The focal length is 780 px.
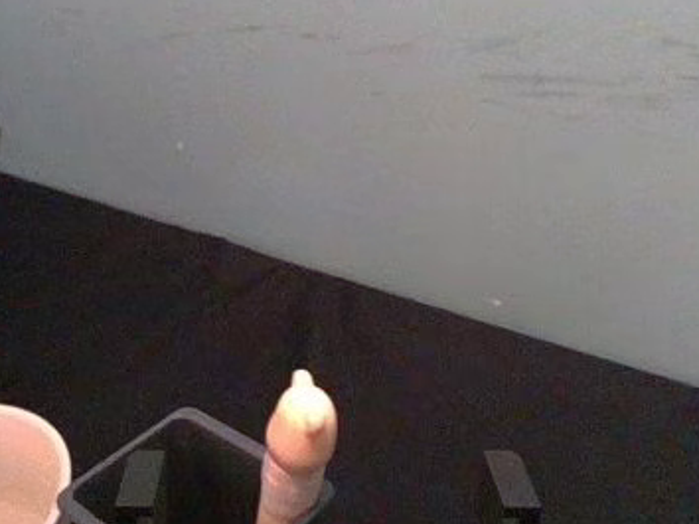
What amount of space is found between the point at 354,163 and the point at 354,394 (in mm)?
165

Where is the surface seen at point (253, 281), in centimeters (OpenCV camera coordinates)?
(-7.1, 1.4, 57.3)

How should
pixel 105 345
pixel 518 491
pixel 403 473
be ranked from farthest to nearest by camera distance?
pixel 105 345, pixel 403 473, pixel 518 491

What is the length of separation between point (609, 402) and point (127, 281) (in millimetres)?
354

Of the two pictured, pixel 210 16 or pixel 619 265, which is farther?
pixel 210 16

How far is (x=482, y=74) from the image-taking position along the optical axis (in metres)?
0.448

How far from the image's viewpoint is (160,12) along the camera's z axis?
589 mm

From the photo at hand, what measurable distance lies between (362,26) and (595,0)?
0.147 metres

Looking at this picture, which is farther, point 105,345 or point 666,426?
point 105,345

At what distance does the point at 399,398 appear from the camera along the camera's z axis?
446 mm

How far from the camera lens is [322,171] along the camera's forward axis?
555 millimetres

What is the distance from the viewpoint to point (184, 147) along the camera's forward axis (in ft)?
2.089

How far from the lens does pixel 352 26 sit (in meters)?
0.488

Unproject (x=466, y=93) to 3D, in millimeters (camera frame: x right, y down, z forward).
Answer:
(68, -99, 460)

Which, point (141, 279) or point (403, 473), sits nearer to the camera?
point (403, 473)

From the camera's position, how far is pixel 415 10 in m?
0.457

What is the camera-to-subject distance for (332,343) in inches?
19.53

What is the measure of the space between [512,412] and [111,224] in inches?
16.31

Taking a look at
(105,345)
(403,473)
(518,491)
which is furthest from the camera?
(105,345)

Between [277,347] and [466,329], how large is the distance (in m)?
0.120

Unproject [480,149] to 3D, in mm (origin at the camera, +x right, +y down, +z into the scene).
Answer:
(78, -68, 470)

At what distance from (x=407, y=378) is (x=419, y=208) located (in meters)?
0.118

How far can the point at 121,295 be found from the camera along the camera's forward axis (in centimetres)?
57.3
